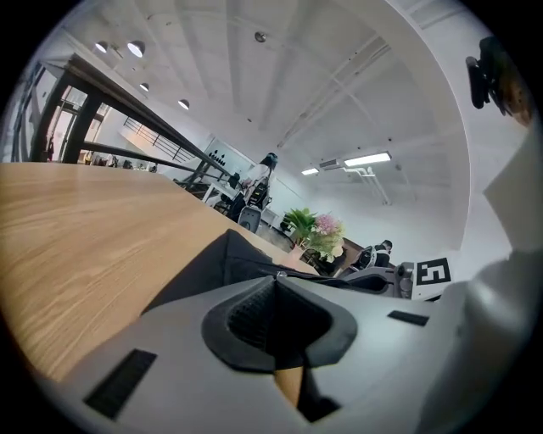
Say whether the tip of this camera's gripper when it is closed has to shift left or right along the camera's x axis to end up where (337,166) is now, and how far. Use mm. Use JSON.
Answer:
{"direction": "right", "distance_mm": 1730}

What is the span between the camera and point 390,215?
2.559 meters

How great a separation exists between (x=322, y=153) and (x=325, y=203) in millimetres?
1947

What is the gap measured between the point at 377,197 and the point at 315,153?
257.1 cm

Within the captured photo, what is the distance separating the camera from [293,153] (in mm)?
5160

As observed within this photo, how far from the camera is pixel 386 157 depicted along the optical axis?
171.8 cm

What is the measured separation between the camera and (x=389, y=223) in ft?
8.311

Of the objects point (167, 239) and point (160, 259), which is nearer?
point (160, 259)

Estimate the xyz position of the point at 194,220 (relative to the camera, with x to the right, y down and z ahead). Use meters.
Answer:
(-0.287, 0.020, 0.432)

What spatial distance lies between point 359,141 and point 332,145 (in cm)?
93.3

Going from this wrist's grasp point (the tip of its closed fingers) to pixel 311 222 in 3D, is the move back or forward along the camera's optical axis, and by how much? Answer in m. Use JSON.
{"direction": "forward", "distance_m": 0.325}

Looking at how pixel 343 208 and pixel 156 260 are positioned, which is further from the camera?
pixel 343 208

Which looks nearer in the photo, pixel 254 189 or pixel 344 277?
pixel 344 277

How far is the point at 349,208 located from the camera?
382.6 centimetres

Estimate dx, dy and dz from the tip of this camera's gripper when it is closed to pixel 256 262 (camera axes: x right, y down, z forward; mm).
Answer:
(-24, -6, 15)

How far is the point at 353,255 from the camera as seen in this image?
3017mm

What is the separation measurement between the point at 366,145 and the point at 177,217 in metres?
3.682

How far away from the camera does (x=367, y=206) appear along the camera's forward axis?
325.5cm

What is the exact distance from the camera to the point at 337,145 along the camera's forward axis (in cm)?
315.6

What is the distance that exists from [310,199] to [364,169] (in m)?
3.219

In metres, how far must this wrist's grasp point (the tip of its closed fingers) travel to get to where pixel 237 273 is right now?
0.041

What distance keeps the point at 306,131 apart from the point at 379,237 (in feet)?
11.981

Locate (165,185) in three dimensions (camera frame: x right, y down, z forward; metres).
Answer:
(-0.515, -0.147, 0.508)

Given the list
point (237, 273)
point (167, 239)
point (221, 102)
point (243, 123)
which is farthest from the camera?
point (243, 123)

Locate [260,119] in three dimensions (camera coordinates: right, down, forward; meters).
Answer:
(-0.439, -3.724, 4.242)

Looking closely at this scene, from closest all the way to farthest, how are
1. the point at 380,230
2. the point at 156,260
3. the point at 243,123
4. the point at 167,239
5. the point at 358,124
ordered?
the point at 156,260
the point at 167,239
the point at 358,124
the point at 380,230
the point at 243,123

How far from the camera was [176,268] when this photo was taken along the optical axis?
0.215 m
